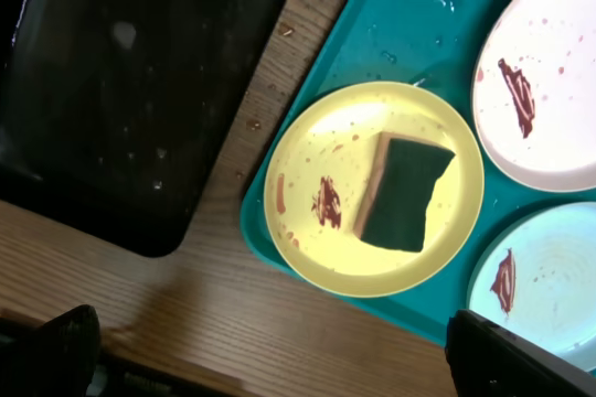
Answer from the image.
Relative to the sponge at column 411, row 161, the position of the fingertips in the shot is lower.
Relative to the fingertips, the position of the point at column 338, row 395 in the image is lower.
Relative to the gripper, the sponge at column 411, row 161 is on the right.
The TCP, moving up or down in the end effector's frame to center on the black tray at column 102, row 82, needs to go 3.1 cm up.
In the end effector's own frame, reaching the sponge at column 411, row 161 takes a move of 10.9 cm right, 2.5 cm down and 19.7 cm forward.
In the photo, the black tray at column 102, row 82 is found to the left of the gripper.
